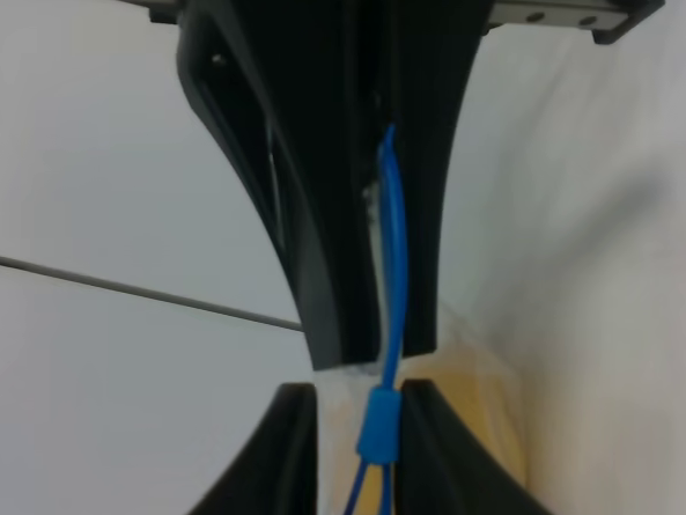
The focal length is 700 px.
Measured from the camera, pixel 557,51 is 33.9 cm away.
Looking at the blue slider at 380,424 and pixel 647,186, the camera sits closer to the blue slider at 380,424.
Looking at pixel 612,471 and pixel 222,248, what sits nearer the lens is pixel 612,471.
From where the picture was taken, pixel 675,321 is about 26.1 cm away.
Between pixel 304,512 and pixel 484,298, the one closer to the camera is pixel 304,512.
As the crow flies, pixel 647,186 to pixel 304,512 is 23.5 cm.
